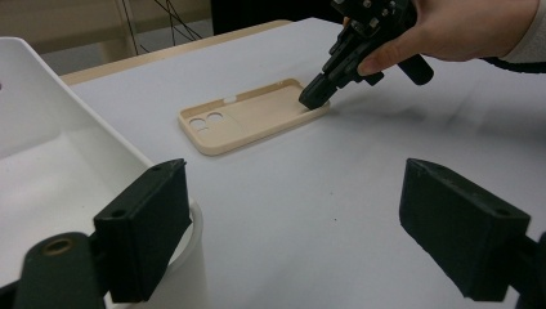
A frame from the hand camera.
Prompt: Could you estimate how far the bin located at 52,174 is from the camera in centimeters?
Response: 24.2 cm

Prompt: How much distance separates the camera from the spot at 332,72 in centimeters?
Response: 30.4 cm

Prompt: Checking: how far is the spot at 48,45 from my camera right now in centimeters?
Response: 135.2 cm

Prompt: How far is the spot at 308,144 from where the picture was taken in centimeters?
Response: 29.5 cm

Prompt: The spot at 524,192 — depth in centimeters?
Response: 25.6 cm

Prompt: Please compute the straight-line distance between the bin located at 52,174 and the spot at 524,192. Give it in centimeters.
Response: 42.6 cm

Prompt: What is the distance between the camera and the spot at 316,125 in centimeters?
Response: 32.5 cm

